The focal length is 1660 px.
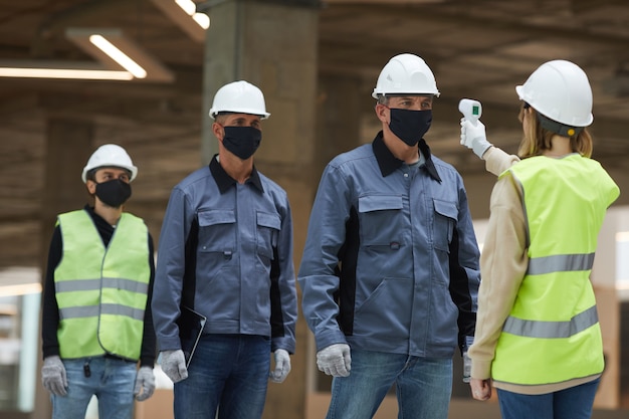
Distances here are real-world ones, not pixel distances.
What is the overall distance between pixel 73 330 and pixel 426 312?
2.52 metres

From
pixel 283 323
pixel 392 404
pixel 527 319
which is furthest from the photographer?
pixel 392 404

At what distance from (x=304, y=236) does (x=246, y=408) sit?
18.8ft

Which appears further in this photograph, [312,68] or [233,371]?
[312,68]

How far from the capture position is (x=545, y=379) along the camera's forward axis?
15.0ft

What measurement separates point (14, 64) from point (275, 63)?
318 centimetres

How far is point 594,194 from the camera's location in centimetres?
478

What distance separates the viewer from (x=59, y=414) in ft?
24.7

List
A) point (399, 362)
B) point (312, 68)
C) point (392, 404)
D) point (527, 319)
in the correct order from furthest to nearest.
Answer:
1. point (392, 404)
2. point (312, 68)
3. point (399, 362)
4. point (527, 319)

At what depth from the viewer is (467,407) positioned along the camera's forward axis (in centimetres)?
1895

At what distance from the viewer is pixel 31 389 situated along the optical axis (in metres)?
46.1

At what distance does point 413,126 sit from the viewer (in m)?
5.84

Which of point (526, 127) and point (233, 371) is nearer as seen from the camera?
point (526, 127)

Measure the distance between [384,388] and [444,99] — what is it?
19458 mm

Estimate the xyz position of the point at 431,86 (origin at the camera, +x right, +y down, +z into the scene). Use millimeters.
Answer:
(416, -435, 5895)

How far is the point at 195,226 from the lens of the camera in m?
6.57

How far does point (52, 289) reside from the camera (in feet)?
25.7

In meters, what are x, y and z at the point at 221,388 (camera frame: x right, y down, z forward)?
(-0.36, 0.69, 6.43)

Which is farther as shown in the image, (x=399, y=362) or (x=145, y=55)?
(x=145, y=55)

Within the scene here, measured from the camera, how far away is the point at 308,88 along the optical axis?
12.1 meters

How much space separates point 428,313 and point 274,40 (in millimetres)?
6449

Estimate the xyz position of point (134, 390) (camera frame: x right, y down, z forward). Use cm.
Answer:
(-84, 85, 776)

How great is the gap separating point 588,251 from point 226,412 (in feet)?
7.18
